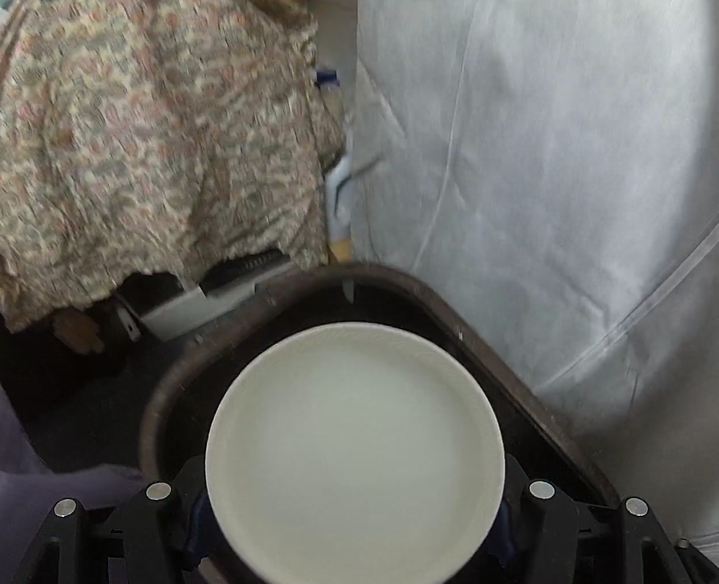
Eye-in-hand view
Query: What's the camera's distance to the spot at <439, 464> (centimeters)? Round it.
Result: 7 cm
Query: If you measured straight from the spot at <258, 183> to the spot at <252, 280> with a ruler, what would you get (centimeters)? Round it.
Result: 26 cm
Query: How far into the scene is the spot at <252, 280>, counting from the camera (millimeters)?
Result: 731 mm
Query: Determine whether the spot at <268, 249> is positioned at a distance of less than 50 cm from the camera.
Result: no
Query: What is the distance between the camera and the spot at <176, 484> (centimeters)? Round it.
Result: 7 cm
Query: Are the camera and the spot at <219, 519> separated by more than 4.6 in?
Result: no
